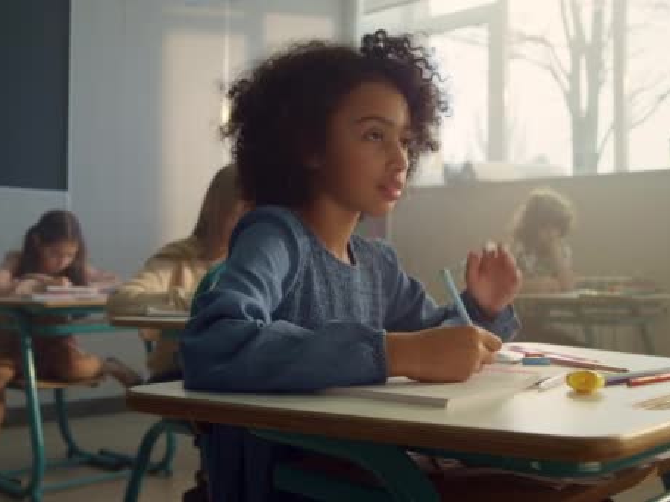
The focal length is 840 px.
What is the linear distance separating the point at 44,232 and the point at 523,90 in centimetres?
267

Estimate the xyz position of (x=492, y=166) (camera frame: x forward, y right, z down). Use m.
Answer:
(4.62, 0.88, -0.47)

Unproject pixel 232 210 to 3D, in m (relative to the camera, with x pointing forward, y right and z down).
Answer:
(2.61, -0.32, -0.13)

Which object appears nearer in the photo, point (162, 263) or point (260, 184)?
point (260, 184)

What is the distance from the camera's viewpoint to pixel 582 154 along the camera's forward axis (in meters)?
4.32

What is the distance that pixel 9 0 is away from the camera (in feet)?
13.4

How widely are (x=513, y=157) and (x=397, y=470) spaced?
13.5ft

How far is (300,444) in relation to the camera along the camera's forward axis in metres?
0.80

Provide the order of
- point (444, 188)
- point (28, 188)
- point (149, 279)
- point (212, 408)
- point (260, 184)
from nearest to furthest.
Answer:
point (212, 408) < point (260, 184) < point (149, 279) < point (28, 188) < point (444, 188)

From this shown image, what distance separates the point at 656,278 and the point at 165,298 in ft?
8.27

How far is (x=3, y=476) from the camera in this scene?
295 centimetres

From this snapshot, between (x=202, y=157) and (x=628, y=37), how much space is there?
2.42 metres

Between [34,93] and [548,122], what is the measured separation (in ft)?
8.79

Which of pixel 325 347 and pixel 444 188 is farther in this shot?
pixel 444 188

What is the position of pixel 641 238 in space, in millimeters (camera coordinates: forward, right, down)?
(3994, 1474, -60)

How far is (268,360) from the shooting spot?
789 mm

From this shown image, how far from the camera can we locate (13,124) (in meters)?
4.11

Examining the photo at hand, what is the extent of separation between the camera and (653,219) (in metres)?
3.96

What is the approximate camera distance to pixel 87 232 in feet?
14.3

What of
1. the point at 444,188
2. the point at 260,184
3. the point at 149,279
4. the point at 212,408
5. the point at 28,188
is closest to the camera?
the point at 212,408

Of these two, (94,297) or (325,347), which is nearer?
(325,347)

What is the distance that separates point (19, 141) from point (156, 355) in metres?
2.20

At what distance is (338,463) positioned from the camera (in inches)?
38.4
